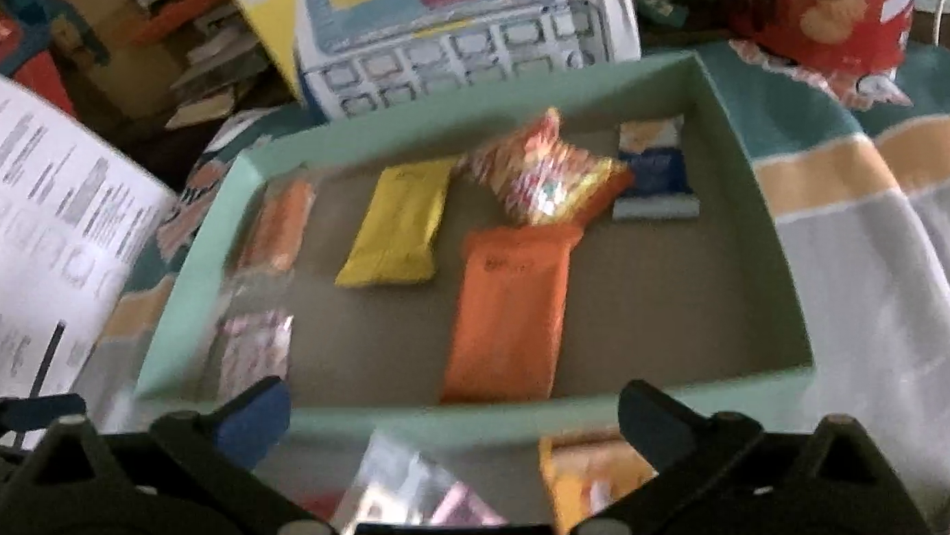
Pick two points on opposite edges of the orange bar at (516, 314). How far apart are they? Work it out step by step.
Real span ≈ 5.7 cm
Edges: (457, 305), (562, 321)
Span in pixels = √((562 − 457)² + (321 − 305)²) = 106 px
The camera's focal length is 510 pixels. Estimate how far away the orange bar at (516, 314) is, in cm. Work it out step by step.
Distance = focal length × real span ÷ span in pixels = 510 × 5.7 ÷ 106 = 27.4 cm
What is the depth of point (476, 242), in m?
0.289
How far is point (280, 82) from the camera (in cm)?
59.2
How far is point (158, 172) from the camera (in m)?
0.620
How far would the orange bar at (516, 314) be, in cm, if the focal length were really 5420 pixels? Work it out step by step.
Distance = focal length × real span ÷ span in pixels = 5420 × 5.7 ÷ 106 = 291.5 cm
